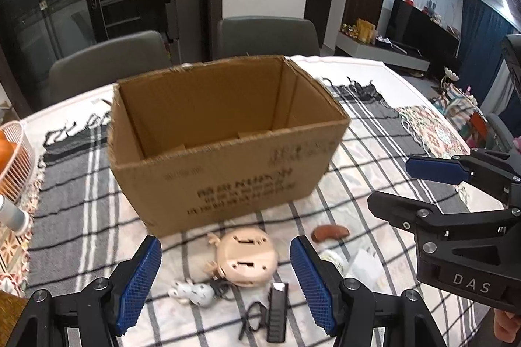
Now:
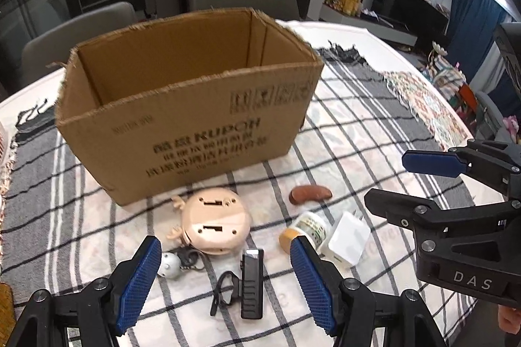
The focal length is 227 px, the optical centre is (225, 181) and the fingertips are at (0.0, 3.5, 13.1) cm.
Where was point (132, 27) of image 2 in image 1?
[172, 69]
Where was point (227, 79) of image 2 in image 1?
[270, 139]
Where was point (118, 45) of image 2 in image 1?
[159, 86]
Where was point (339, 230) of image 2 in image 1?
[354, 265]
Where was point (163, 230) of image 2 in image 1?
[197, 262]
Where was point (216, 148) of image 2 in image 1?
[251, 193]
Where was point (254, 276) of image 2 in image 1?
[279, 306]
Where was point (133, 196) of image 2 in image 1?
[169, 230]
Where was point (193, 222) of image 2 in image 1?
[228, 258]
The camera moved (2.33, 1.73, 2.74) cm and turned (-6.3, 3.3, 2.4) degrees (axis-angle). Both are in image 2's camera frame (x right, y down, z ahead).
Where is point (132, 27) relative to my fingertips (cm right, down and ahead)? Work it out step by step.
In image 1: (172, 69)
Lens distortion: too large to triangulate
Depth ≈ 20.1 cm
Right of the camera ≈ -10.8 cm
Down from the camera ≈ -17.7 cm
From the fingertips = (right, down, depth) - fingertips = (-10.8, -17.7, 20.1) - (0.0, 3.5, 13.1) = (-10.8, -21.2, 7.0) cm
Would the fingertips close on that exact spot? no
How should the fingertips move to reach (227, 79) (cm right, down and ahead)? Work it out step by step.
In image 1: (270, 139)
Lens distortion: too large to triangulate
Depth ≈ 15.2 cm
Right of the camera ≈ 0.1 cm
Down from the camera ≈ -7.3 cm
From the fingertips = (right, down, depth) - fingertips = (0.1, -7.3, 15.2) - (0.0, 3.5, 13.1) = (0.1, -10.8, 2.1) cm
Would the fingertips close on that exact spot? no
